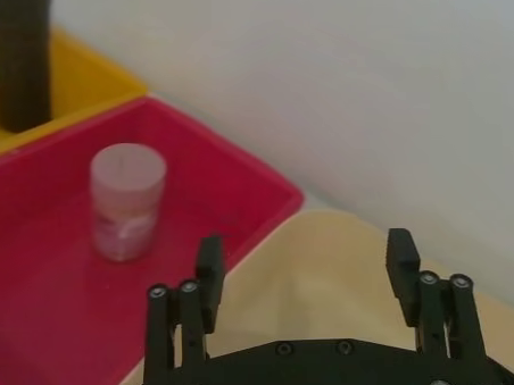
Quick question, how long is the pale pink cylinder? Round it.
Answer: I'd guess 9 cm.
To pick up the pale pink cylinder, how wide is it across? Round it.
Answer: I'd put it at 4 cm.
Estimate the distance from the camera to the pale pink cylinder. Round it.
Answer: 31 cm from the camera.
